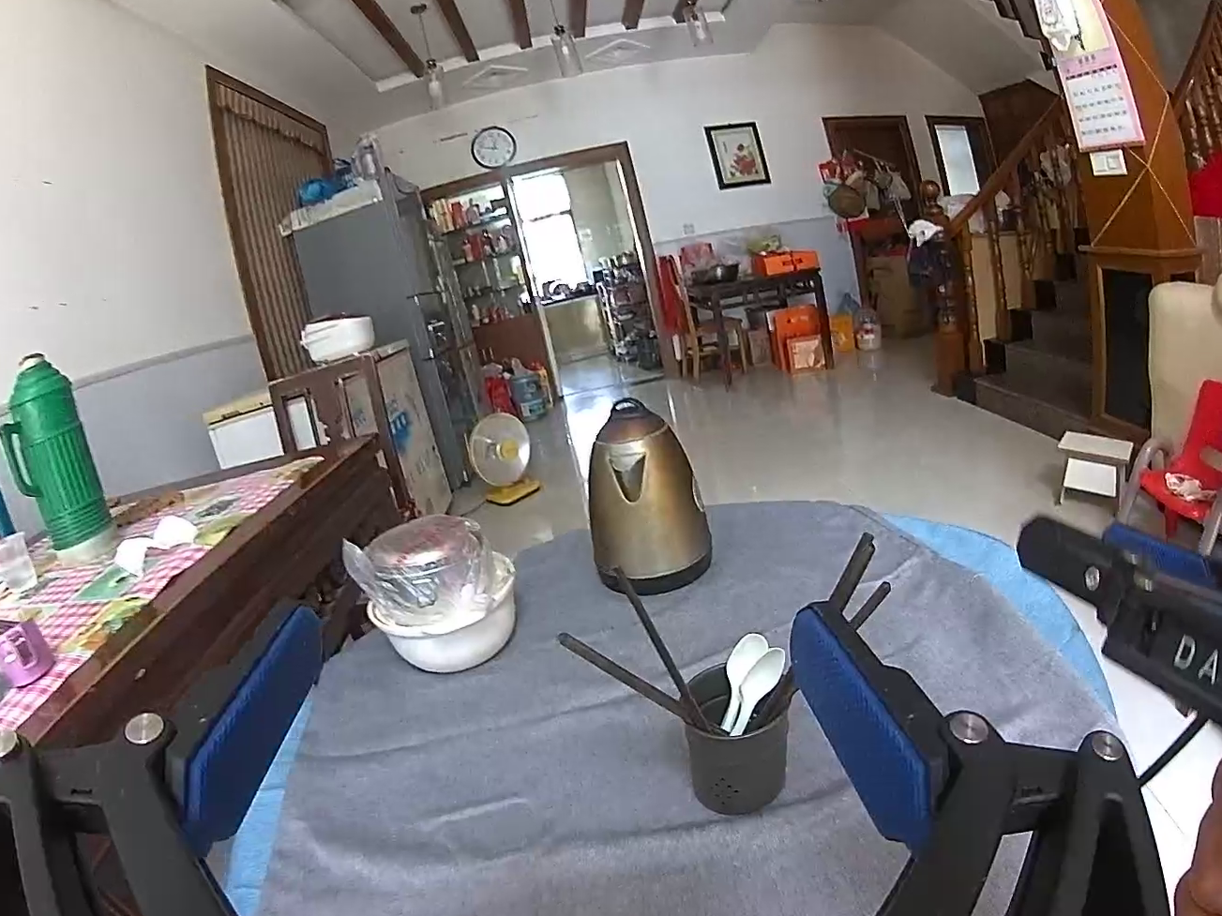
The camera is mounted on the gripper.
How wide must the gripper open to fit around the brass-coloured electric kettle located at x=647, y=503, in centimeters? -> 13.7
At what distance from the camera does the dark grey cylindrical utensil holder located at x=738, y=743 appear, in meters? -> 0.329
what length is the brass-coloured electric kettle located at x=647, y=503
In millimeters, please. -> 245
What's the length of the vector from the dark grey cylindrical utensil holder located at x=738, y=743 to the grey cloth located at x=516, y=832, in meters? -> 0.200
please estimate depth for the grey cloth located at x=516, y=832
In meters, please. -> 0.390
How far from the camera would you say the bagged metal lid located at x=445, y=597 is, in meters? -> 0.595
